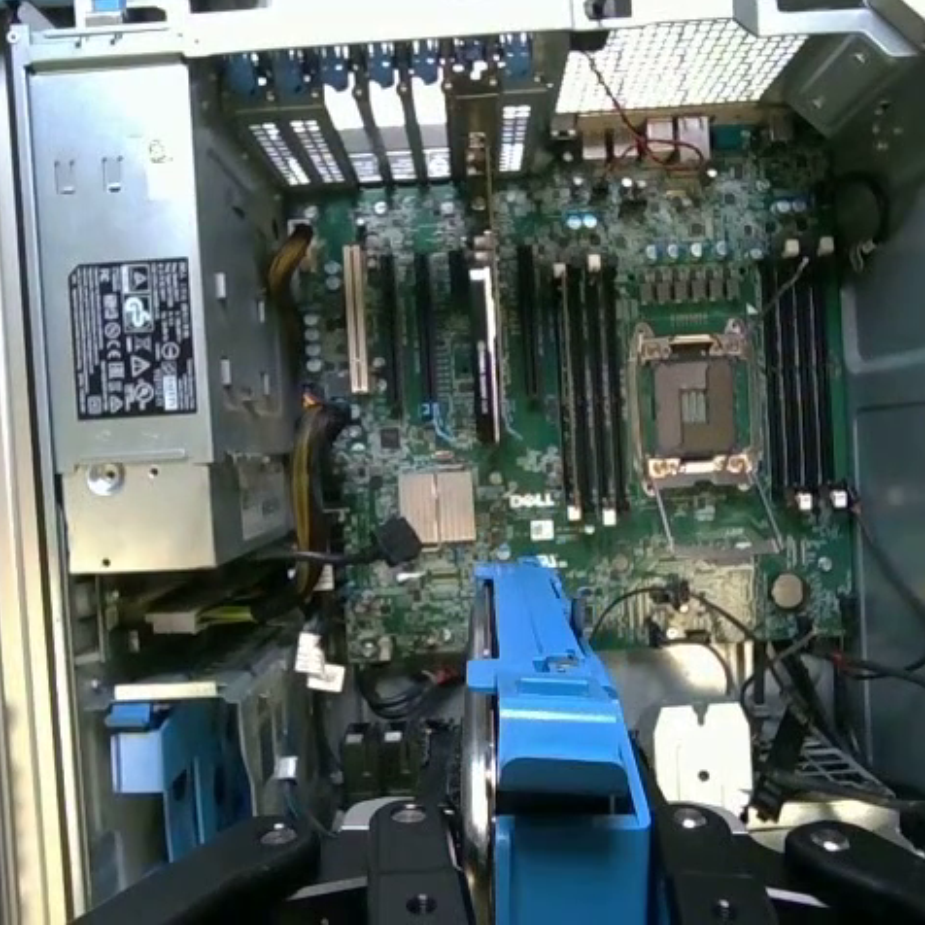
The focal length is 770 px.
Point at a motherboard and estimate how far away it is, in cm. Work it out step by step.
Pixel: (591, 389)
Edge pixels: (557, 162), (592, 615)
Size in the image = sqrt((592 - 557)^2 + (615 - 162)^2) = 454 px
True size ≈ 27.4 cm
Distance from the camera = focal length * true size / size in the image = 770 * 27.4 / 454 = 46.5 cm
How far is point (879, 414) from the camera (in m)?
0.424
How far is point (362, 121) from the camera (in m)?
0.374
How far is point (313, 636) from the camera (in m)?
0.411
